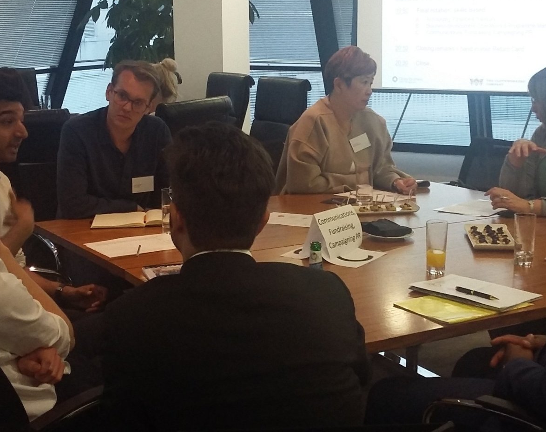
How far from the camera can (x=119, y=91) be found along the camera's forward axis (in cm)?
357

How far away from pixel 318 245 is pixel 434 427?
132 centimetres

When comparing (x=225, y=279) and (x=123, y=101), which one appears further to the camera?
(x=123, y=101)

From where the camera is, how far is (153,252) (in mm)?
2844

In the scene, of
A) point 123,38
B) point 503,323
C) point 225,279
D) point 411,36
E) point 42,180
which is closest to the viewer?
point 225,279

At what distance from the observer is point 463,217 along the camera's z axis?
11.2 feet

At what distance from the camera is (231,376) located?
1.48 metres

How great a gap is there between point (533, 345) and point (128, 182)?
1.96m

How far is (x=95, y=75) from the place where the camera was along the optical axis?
9541mm

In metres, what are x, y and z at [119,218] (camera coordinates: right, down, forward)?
(-0.60, 0.01, 3.32)

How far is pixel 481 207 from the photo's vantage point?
3545 millimetres

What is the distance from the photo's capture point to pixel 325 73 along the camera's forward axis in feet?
13.5

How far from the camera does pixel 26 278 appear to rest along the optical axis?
227cm

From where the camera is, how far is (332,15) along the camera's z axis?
8.21m

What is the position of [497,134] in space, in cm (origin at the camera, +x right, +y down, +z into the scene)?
(210, -76, 779)

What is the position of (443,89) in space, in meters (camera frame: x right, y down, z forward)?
(1.30, -0.96, 6.36)

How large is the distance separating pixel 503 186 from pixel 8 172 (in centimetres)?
237

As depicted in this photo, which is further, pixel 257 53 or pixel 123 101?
pixel 257 53

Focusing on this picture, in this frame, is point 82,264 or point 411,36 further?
point 411,36

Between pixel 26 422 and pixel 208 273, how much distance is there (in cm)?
68

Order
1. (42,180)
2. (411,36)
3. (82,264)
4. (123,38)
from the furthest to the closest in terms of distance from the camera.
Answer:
(123,38), (411,36), (42,180), (82,264)

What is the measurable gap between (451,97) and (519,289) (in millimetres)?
5845

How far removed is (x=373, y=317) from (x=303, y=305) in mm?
766
